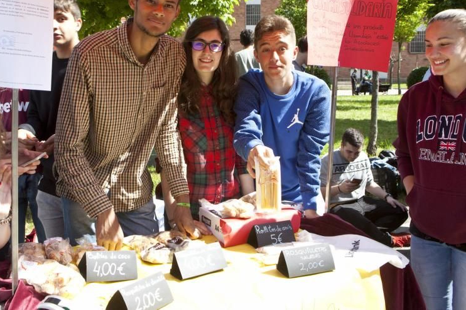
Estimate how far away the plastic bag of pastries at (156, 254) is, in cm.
164.0
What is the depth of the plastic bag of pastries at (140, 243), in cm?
175.7
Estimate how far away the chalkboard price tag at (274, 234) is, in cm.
180.9
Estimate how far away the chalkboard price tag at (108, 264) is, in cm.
148.0
